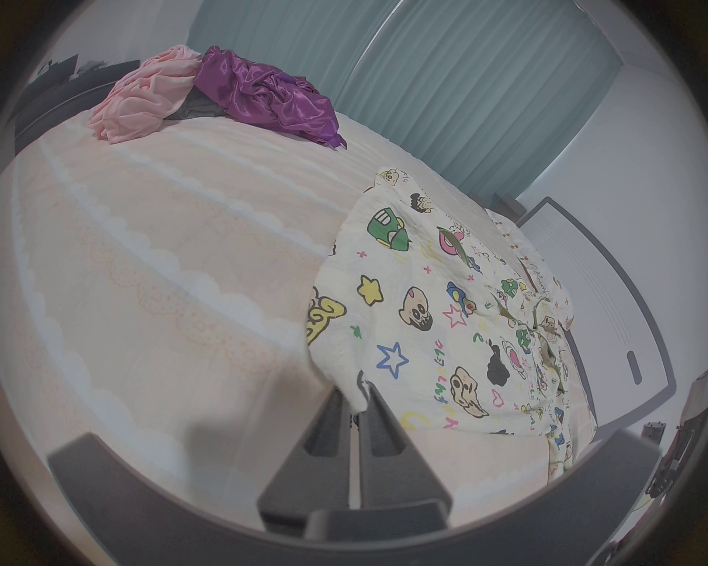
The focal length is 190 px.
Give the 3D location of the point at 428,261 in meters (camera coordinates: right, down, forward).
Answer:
(0.077, -0.022, 0.187)

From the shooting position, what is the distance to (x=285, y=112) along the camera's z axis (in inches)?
9.73

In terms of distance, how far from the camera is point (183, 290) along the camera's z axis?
82 mm

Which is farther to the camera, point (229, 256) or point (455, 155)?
point (455, 155)

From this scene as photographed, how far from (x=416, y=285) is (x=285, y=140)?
0.316 m

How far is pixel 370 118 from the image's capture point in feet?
3.614

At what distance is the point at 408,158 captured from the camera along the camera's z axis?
79.6cm

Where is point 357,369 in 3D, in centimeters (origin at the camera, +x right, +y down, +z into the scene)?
(0.2, 4.0, 8.5)

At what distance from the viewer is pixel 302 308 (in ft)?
0.364

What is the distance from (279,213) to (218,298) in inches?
3.73

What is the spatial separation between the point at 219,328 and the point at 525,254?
108.8cm

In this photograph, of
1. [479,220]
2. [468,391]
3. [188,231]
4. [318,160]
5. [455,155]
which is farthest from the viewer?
[455,155]

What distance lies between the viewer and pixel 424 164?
97.8 centimetres

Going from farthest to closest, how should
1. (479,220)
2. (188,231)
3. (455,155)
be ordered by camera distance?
(455,155) → (479,220) → (188,231)

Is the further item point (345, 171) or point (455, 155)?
point (455, 155)

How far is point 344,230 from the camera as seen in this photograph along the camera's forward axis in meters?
0.159

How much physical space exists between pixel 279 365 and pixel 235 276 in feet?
0.192

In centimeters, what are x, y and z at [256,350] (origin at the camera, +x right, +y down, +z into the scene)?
(-4.8, 3.4, 8.6)

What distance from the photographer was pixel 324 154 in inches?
11.52

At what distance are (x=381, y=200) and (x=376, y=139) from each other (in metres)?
0.829

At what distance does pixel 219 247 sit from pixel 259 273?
0.034m

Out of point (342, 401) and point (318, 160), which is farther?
point (318, 160)

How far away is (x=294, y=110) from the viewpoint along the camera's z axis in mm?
255
